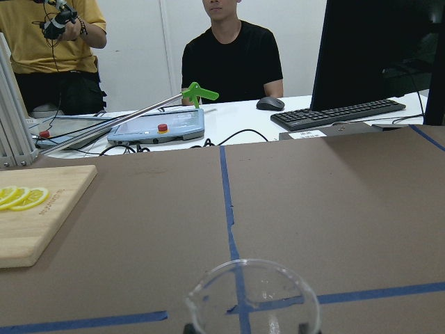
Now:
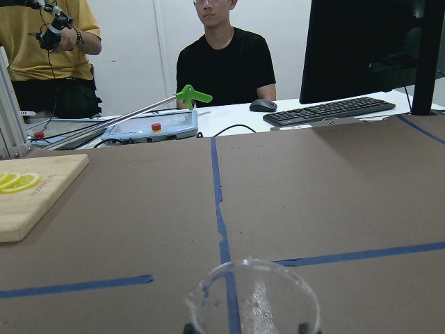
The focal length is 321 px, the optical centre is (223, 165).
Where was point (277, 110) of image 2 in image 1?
[285, 109]
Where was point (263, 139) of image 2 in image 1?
[273, 150]
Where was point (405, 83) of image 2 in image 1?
[418, 88]
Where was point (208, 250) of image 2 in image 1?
[222, 283]
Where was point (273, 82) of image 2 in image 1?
[280, 78]
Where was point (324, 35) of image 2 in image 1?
[338, 42]
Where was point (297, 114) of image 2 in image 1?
[305, 115]
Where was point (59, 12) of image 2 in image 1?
[63, 5]
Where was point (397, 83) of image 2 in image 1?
[410, 88]
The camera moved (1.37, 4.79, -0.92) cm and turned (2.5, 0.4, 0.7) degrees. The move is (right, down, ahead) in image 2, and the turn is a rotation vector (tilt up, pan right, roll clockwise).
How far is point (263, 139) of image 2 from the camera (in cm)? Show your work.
Match in image 1: (273, 150)
Lens distortion: small
Without the rotation = (273, 150) rotated by (-2.5, -0.4, -0.7) degrees = (271, 163)
Shift in y = 163 − 139 = 24 px
Pixels from centre = 163 − 165 = -2 px
Depth = (focal length × move down − pixels from centre × move ahead) / shift = (321 × 4.79 − (-2) × (-0.92)) / 24 = (1537.59 − 1.84) / 24 = 1535.75 / 24 = 64.0 cm
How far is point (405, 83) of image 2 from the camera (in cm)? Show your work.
Match in image 1: (418, 88)
Lens distortion: small
Without the rotation = (418, 88) rotated by (-2.5, -0.4, -0.7) degrees = (412, 101)
Shift in y = 101 − 83 = 18 px
Pixels from centre = 101 − 165 = -64 px
Depth = (focal length × move down − pixels from centre × move ahead) / shift = (321 × 4.79 − (-64) × (-0.92)) / 18 = (1537.59 − 58.88) / 18 = 1478.71 / 18 = 82.2 cm
